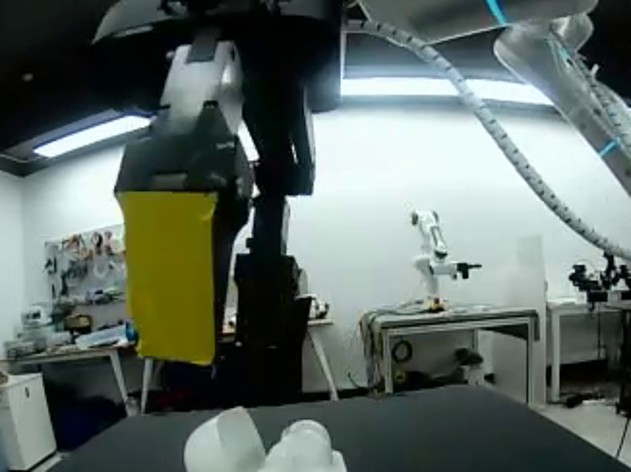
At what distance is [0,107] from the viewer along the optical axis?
2.890 m

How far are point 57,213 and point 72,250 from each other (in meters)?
0.441

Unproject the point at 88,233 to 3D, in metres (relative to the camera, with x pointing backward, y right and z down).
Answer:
(-3.230, -1.983, -0.133)

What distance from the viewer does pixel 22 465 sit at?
182.1 centimetres

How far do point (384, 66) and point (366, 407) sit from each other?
2891 millimetres

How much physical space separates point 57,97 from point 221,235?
386.5cm

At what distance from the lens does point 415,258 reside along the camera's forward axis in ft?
9.137

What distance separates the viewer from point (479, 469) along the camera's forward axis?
34.6cm

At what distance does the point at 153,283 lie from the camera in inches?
3.25

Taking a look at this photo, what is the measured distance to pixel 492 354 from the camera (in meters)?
2.988

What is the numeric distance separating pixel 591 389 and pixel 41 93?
17.385 feet

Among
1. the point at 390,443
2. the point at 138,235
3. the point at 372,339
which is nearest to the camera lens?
the point at 138,235

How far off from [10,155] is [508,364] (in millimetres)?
4722

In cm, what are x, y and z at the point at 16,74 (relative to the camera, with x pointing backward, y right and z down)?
(-271.0, -253.1, -165.6)

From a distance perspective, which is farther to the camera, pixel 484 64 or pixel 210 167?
pixel 484 64

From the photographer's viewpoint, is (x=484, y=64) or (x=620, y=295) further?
(x=484, y=64)

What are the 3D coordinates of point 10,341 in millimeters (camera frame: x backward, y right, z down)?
(-2721, -2625, 711)

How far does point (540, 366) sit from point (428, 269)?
1.067 meters

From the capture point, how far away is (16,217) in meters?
3.229

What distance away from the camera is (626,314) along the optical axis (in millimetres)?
2415

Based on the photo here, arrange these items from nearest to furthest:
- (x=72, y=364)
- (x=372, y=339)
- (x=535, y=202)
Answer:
(x=372, y=339) < (x=72, y=364) < (x=535, y=202)

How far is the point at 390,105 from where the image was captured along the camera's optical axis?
3361 millimetres

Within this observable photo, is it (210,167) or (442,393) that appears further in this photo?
(442,393)
